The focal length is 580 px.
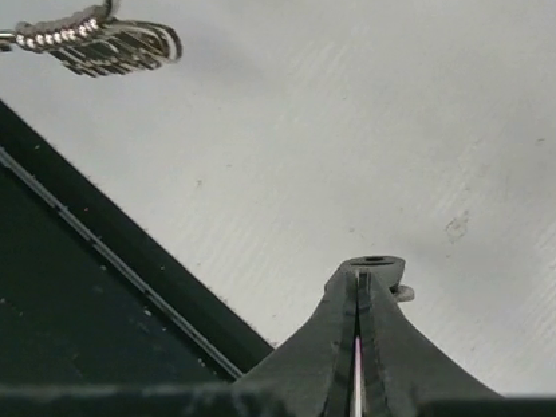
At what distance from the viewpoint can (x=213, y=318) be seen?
34.1cm

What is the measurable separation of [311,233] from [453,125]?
0.094 m

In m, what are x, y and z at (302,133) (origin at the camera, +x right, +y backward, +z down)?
(0.014, -0.312, -0.040)

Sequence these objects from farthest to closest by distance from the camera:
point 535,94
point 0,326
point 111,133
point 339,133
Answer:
point 0,326 > point 111,133 > point 339,133 > point 535,94

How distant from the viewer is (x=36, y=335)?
1.267ft

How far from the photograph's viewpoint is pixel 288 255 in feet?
1.040

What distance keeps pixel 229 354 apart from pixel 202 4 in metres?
0.199

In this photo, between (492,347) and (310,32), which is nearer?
(492,347)

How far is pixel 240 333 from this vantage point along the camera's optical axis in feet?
1.095

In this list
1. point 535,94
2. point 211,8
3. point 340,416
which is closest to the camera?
point 340,416

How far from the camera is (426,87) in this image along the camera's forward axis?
285 millimetres

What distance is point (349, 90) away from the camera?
0.301 m

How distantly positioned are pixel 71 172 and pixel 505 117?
25.9 cm

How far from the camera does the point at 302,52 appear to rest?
0.311m

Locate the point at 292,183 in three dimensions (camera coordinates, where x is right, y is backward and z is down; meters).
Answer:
(0.009, -0.315, -0.014)

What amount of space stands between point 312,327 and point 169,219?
0.251 meters

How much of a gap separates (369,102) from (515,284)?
0.118 m

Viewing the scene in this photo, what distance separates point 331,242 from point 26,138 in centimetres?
21.1

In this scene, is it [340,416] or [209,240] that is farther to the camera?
[209,240]

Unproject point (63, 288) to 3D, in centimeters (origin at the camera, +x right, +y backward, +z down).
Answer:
(-13.0, -37.9, 5.0)

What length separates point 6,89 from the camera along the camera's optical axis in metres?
0.389

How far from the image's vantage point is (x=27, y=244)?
1.276 feet
